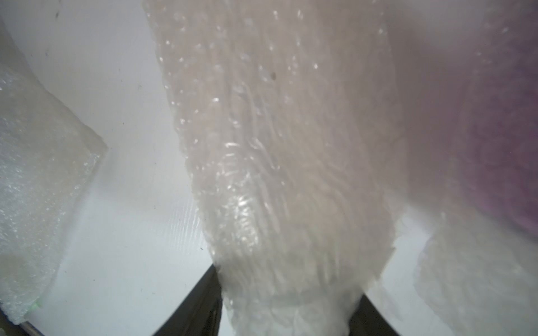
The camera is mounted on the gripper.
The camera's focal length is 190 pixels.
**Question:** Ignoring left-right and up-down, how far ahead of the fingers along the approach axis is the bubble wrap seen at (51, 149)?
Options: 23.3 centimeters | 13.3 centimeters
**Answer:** 13.3 centimeters

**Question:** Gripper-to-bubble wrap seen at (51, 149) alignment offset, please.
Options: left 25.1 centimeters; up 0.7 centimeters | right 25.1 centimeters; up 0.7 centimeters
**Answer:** left 25.1 centimeters; up 0.7 centimeters

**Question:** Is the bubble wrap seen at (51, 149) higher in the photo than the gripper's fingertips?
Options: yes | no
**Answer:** yes

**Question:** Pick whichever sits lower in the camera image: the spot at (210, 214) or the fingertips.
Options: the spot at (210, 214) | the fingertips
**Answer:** the fingertips

